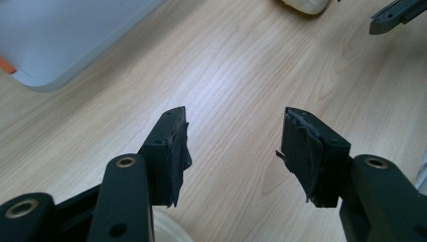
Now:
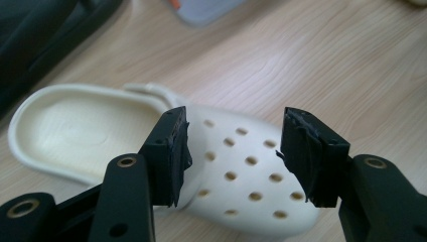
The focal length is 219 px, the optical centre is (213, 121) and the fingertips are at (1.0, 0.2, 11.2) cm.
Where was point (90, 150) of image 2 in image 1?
out of view
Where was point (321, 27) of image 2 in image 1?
[213, 58]
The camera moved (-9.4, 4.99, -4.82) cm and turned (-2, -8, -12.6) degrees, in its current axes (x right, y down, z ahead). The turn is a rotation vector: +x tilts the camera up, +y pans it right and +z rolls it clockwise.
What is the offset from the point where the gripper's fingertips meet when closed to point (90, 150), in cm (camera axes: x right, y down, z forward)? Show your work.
Match in image 1: out of view, so can't triangulate
Depth by eye: about 19.9 cm
Right of the camera = (x - centre x) * depth / focal length = (90 - 213) * 19.9 / 219 = -11.2 cm
Down from the camera = (y - centre y) * depth / focal length = (150 - 121) * 19.9 / 219 = 2.6 cm
Offset = (right, down, depth) - fingertips = (-11.2, 2.6, 19.9) - (1.0, 0.2, 11.2) = (-12.2, 2.4, 8.7) cm
If I closed now, would that point be between the fingertips? no
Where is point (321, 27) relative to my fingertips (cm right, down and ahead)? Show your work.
Match in image 1: (213, 58)
Lens distortion: small
Corrected for the turn = (213, 58) rotated by (2, 8, 12.6) degrees = (259, 54)
Disparity in x = 259 - 321 = -62 px
Pixels from centre = 259 - 213 = 46 px
Depth = (focal length * move right - pixels from centre * move ahead) / disparity = (219 * (-9.4) - 46 * (-4.82)) / (-62) = (-2058.6 - (-221.72)) / (-62) = -1836.88 / (-62) = 29.6 cm
Right of the camera: about 14.8 cm
Down from the camera: about -12.8 cm
Offset = (right, down, depth) - fingertips = (14.8, -12.8, 29.6) - (1.0, 0.2, 11.2) = (13.8, -13.0, 18.4) cm
If I closed now, would that point be between the fingertips? no
